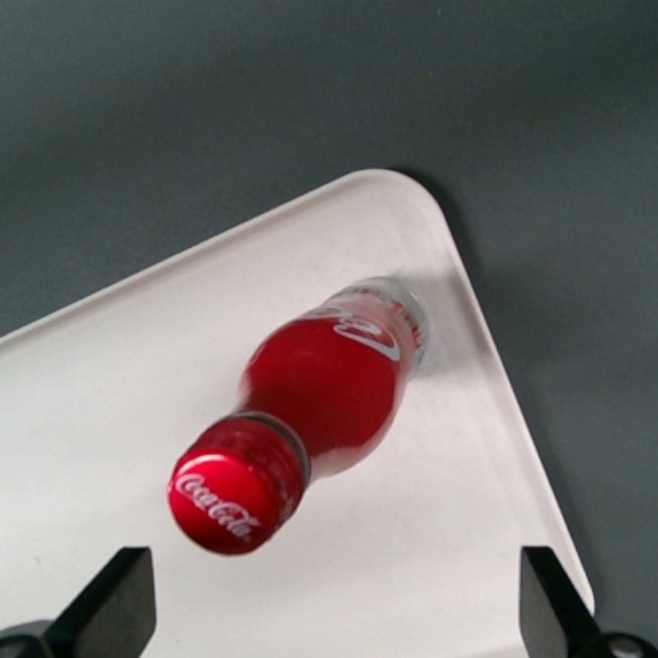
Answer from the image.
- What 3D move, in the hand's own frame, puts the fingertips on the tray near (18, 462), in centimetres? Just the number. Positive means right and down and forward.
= (-19.5, 4.0, 19.9)
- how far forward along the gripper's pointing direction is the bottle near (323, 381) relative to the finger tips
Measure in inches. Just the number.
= 1.3
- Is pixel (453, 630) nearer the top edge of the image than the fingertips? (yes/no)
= no
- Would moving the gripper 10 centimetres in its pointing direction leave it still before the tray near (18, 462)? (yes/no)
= yes
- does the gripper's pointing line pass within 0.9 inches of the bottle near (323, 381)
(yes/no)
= no
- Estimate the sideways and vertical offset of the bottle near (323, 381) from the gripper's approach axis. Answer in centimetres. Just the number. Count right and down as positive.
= (-0.4, -3.9)
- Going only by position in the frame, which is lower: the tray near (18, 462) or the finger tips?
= the finger tips
